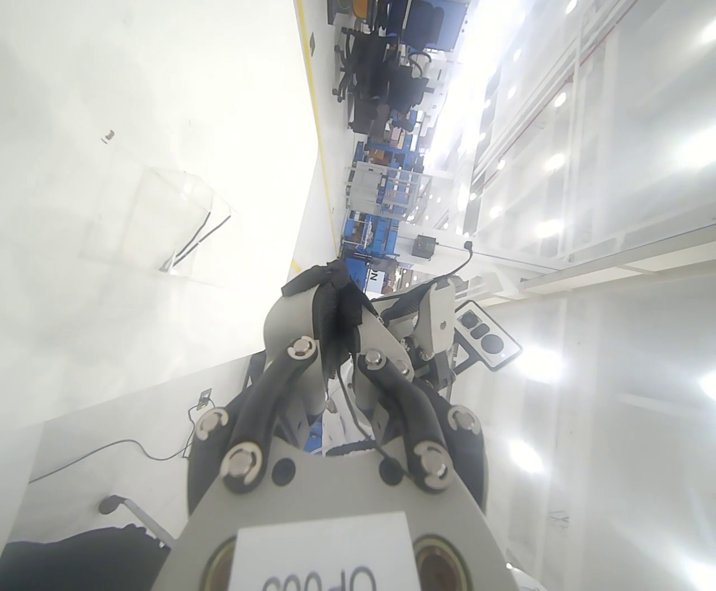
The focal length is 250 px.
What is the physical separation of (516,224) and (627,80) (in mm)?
2300

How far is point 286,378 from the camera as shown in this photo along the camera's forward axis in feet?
0.270

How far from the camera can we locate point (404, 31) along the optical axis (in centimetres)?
295.8

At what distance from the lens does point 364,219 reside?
5.638 m

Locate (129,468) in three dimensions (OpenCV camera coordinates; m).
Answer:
(-0.997, 0.811, 1.157)

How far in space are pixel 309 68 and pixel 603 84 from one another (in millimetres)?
4836

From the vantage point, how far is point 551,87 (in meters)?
4.318

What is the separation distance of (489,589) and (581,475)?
543.1 cm

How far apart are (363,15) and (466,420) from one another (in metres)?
3.394

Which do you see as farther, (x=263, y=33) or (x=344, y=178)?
(x=344, y=178)

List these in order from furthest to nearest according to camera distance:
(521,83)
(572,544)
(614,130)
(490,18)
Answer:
(521,83) > (490,18) > (614,130) > (572,544)

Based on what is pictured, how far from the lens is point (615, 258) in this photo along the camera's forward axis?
3.641 m

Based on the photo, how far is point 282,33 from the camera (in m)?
0.378

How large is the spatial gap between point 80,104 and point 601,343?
550.1cm

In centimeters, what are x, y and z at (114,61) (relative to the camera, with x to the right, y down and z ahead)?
(-16.2, -16.4, 17.6)

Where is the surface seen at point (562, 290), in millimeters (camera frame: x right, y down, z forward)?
(3920, -64, 4483)

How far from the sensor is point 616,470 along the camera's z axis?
3228mm

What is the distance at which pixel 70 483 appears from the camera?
89.9 centimetres

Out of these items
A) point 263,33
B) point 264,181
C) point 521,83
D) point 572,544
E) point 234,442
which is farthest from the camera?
point 521,83

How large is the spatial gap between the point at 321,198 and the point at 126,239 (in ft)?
11.757

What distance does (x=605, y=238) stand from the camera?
12.431 feet

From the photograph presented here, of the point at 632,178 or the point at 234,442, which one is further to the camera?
the point at 632,178
